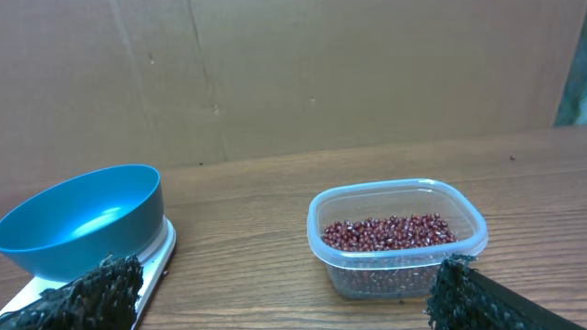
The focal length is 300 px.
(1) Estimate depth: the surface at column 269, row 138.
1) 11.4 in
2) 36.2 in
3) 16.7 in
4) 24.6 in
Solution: 4) 24.6 in
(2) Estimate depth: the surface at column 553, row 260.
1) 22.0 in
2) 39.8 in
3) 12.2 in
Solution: 3) 12.2 in
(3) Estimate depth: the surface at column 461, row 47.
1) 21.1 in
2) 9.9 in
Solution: 1) 21.1 in
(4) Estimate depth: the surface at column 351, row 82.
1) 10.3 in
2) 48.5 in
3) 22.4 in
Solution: 3) 22.4 in
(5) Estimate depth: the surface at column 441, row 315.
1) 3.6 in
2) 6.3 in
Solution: 1) 3.6 in
